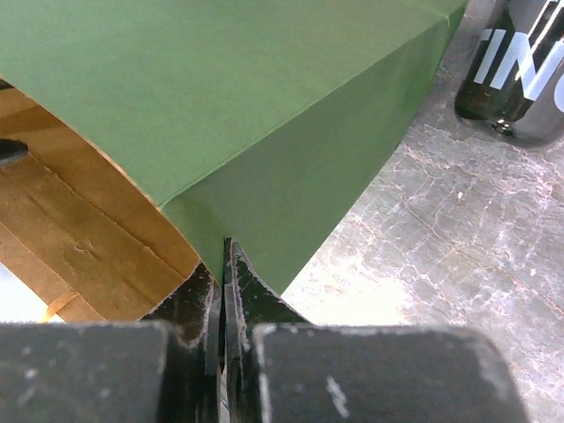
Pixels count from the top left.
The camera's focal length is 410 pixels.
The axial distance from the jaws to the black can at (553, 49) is one hundred twenty-three millimetres.
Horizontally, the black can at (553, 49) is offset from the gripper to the right.
